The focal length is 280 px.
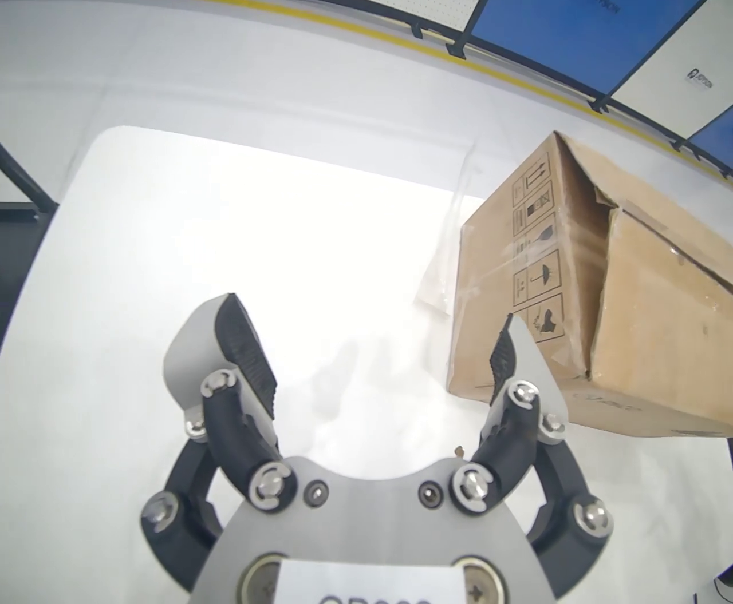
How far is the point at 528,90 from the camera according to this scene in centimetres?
168.1

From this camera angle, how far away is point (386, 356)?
30.2 centimetres

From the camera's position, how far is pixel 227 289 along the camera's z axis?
27.7 centimetres

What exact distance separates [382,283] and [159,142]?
1.031ft

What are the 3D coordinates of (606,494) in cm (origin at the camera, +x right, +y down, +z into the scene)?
(29.6, 24.2, 31.4)

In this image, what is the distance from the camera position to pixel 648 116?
7.066 feet

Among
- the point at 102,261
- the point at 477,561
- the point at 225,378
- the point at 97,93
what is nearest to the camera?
the point at 477,561

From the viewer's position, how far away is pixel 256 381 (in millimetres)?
97

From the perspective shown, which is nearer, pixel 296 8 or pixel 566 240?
pixel 566 240

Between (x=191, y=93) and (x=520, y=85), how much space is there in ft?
6.243

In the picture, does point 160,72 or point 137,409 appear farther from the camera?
point 160,72

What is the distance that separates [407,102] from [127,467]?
161.6cm

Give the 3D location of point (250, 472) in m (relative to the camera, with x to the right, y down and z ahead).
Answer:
(-0.029, 0.042, 0.065)

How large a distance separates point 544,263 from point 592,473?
29.9 centimetres

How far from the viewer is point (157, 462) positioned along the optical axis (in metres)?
0.216

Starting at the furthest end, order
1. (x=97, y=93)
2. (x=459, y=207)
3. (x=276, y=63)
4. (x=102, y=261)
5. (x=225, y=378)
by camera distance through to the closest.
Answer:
(x=276, y=63) → (x=97, y=93) → (x=459, y=207) → (x=102, y=261) → (x=225, y=378)

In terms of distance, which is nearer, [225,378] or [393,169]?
[225,378]

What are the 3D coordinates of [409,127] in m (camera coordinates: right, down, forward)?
(0.179, -0.819, 1.252)

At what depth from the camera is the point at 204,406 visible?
7.6 cm

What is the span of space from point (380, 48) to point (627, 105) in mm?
2280

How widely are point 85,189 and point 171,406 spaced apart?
9.62 inches

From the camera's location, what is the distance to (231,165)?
1.062 ft

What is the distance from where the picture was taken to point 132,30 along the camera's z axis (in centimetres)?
105.0
